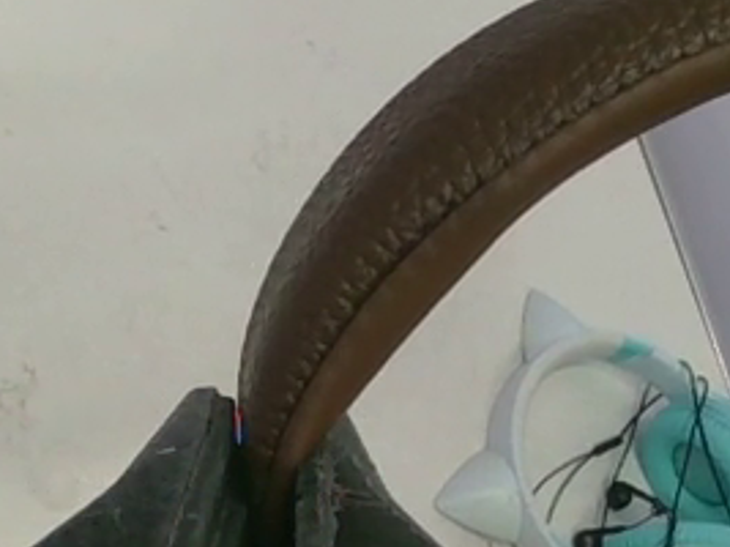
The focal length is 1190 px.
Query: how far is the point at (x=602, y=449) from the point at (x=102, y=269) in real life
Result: About 342 mm.
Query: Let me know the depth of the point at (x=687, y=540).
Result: About 676 mm.
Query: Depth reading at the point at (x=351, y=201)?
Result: About 119 mm.
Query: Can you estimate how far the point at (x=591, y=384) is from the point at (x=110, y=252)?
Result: About 331 mm.
